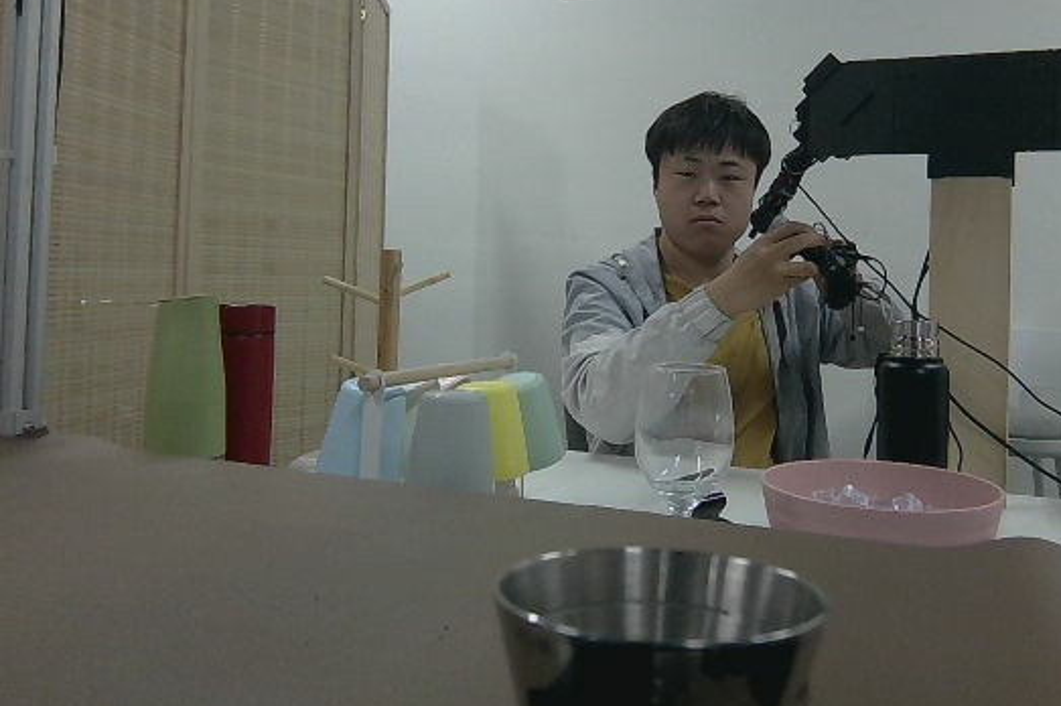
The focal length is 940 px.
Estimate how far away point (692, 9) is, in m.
2.645
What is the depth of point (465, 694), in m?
0.358
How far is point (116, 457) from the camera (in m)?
0.767
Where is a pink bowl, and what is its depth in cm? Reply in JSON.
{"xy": [966, 524], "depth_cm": 69.8}
